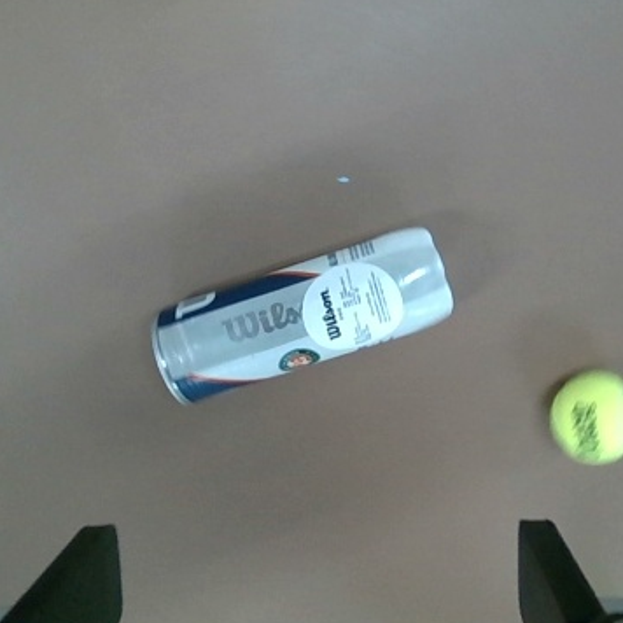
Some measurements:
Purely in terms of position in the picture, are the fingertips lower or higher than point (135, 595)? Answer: In the picture, the fingertips appear higher than point (135, 595).
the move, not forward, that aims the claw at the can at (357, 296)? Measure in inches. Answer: About 0.4 inches right and 0.7 inches up.
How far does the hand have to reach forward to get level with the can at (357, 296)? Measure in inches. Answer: 12.1 inches forward.
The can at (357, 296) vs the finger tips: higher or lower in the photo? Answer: The can at (357, 296) is higher in the photo.
